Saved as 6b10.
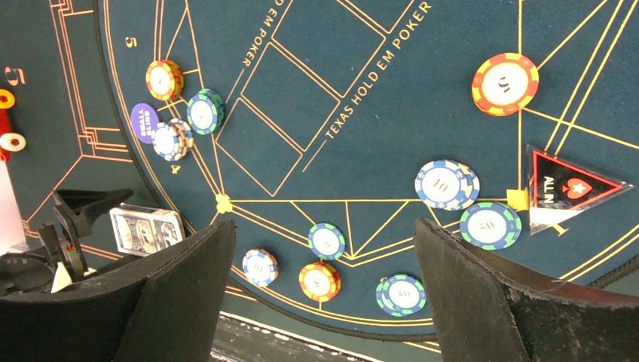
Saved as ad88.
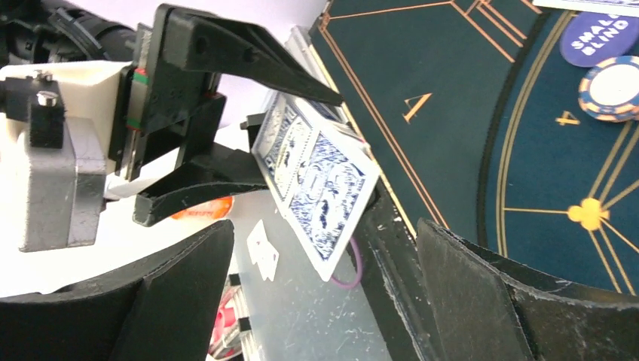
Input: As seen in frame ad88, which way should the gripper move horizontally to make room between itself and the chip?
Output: left
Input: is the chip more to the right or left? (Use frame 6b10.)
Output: right
